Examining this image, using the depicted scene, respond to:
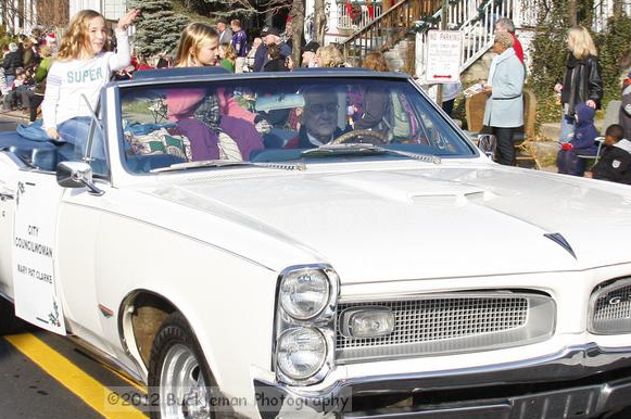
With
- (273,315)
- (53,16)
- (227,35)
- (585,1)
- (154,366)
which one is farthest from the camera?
(53,16)

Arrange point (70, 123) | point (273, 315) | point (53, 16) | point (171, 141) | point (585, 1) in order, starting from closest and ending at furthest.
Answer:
1. point (273, 315)
2. point (171, 141)
3. point (70, 123)
4. point (585, 1)
5. point (53, 16)

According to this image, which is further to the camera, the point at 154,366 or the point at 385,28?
the point at 385,28

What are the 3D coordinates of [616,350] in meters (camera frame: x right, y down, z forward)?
(1.07, 0.50, 4.08)

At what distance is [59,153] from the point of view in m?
6.19

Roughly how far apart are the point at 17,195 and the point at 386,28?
2235 centimetres

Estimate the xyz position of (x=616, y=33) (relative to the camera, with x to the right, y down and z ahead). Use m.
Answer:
(5.13, -3.03, 19.27)

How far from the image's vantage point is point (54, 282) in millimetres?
5260

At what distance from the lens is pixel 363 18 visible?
28.7 metres

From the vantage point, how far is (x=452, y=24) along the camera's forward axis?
24.0 metres

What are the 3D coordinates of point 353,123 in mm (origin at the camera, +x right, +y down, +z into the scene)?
(194, -443, 5683)

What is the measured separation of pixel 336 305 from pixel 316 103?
6.81 ft

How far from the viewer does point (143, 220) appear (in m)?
4.42

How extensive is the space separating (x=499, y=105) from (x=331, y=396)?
893cm

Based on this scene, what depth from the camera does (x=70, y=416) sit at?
17.5 feet

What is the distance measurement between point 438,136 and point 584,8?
47.6 ft

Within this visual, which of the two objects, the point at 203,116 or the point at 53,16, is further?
the point at 53,16

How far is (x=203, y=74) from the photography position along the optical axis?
18.0 feet

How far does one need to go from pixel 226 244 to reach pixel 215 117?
1563 millimetres

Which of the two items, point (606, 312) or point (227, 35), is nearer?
point (606, 312)

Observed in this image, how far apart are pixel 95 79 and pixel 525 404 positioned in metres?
4.58

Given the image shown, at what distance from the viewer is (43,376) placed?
592cm

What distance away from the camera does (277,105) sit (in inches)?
216
